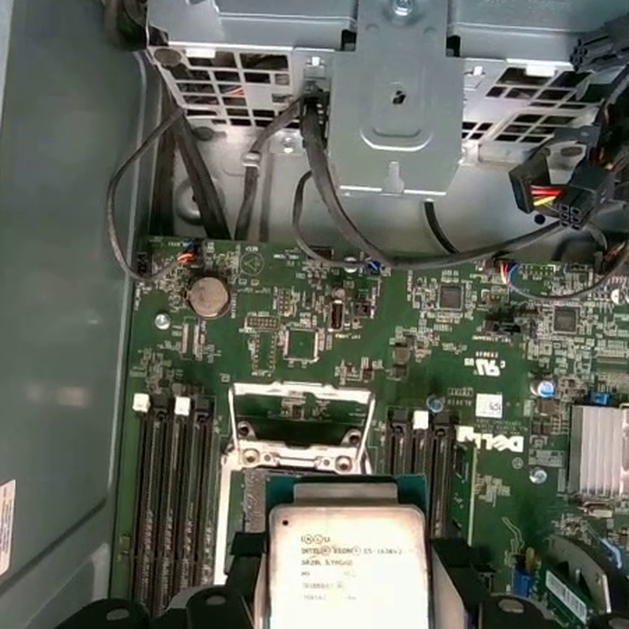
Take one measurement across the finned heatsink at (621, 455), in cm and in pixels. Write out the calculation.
Actual size ≈ 4.1 cm
Endpoints: (619, 495), (624, 409)
Apparent size = √((624 − 619)² + (495 − 409)²) = 86 px
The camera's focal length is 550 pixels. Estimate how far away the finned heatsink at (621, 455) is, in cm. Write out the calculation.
Depth = focal length × actual size ÷ apparent size = 550 × 4.1 ÷ 86 = 26.2 cm
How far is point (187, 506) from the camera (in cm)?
28.0
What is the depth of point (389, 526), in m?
0.14
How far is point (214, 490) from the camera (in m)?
0.28
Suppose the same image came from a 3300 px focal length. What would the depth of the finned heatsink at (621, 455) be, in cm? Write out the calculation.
Depth = focal length × actual size ÷ apparent size = 3300 × 4.1 ÷ 86 = 157.3 cm
